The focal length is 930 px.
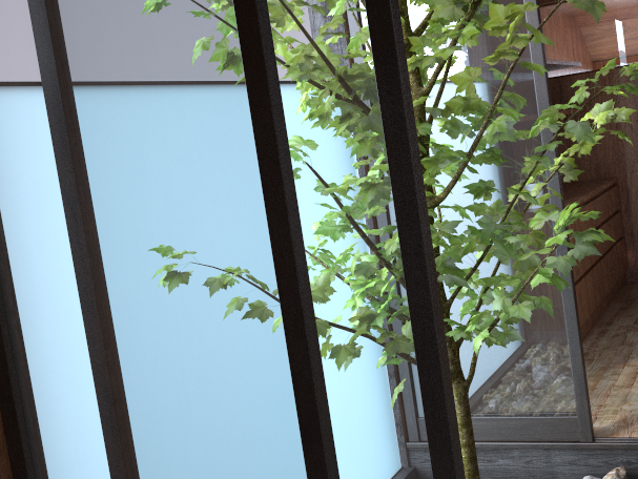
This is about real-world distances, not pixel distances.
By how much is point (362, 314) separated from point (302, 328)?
4.4 inches

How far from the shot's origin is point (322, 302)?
5.63 ft

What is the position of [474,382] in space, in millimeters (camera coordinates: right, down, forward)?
(634, 584, 3782)

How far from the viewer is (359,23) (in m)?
1.60

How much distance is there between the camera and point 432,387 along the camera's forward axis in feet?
5.32

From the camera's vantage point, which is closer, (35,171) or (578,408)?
(35,171)

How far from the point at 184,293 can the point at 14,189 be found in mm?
449

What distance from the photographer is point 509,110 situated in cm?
219

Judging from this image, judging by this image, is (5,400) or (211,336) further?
(5,400)

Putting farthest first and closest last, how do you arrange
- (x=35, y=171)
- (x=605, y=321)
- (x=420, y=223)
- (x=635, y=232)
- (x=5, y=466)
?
(x=635, y=232)
(x=605, y=321)
(x=5, y=466)
(x=35, y=171)
(x=420, y=223)

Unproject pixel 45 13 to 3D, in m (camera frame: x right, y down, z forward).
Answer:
(-0.53, -0.44, 1.84)

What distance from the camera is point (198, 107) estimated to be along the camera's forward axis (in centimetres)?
171

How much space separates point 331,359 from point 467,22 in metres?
1.12

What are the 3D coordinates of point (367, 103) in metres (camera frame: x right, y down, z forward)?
(0.08, -0.24, 1.61)

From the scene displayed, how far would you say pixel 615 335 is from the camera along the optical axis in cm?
519

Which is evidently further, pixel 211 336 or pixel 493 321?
pixel 493 321

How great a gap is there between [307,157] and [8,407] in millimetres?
880

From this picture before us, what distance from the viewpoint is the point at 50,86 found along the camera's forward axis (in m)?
1.86

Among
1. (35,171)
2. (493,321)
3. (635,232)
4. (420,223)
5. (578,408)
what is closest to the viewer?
(420,223)

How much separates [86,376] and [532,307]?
110 cm

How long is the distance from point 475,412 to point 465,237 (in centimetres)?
141

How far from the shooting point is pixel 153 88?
175 cm

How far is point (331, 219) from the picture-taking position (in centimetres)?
168
